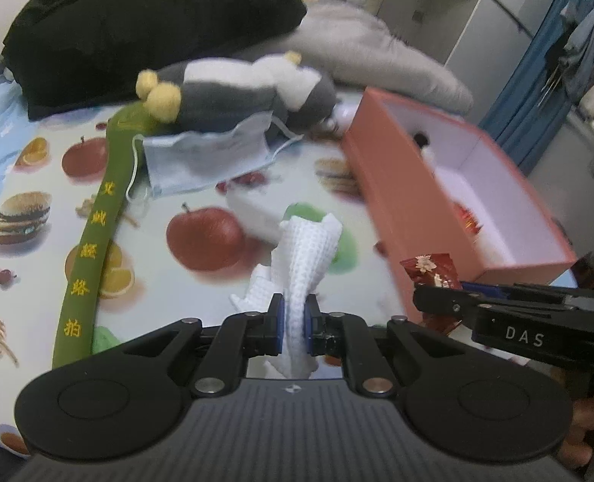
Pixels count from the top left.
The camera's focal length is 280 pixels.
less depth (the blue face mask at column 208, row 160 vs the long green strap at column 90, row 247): The long green strap
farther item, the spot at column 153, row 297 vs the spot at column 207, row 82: The spot at column 207, row 82
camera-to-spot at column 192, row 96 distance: 11.4 in
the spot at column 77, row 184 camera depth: 10.8 in
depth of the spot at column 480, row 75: 60.6 in
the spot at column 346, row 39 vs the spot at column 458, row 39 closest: The spot at column 346, row 39
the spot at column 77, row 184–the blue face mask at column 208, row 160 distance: 7.1 in
